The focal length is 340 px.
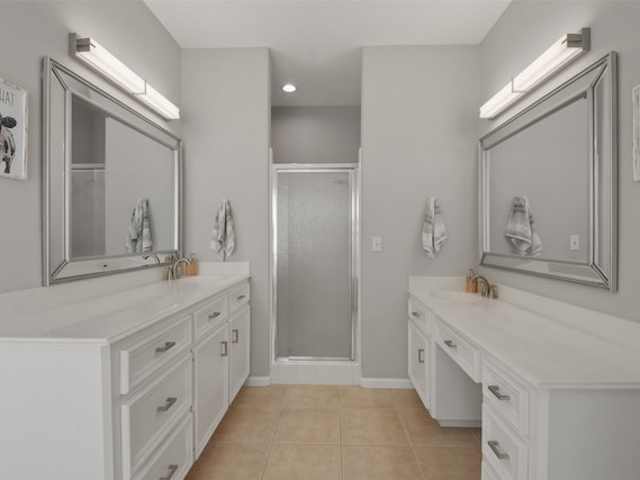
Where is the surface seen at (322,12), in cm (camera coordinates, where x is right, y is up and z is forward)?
(2, 155, 234)

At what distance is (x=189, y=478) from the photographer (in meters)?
1.75

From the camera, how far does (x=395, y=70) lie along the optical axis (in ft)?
8.92

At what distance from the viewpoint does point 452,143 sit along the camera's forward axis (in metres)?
2.69

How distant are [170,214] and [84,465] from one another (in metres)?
1.79

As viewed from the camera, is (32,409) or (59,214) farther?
(59,214)

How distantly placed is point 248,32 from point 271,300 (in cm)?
208

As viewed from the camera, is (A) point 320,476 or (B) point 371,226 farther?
(B) point 371,226

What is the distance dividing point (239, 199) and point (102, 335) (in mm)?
1806

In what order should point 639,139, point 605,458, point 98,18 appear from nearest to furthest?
1. point 605,458
2. point 639,139
3. point 98,18

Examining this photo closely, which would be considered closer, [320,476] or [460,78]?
[320,476]

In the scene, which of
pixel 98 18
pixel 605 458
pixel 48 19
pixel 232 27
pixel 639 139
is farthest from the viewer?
pixel 232 27

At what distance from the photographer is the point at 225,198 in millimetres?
2763

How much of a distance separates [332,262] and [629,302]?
2.08m

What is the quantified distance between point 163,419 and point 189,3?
2446 millimetres

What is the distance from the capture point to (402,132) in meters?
2.71

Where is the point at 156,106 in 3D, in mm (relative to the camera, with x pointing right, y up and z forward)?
(-1072, 881, 2276)

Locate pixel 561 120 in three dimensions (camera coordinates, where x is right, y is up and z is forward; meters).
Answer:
(1.20, 0.59, 1.68)

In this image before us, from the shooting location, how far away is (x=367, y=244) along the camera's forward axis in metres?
2.72

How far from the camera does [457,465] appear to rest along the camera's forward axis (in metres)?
1.84

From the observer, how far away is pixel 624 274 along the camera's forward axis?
51.5 inches

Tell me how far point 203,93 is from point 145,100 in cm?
72

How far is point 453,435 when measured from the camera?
83.1 inches
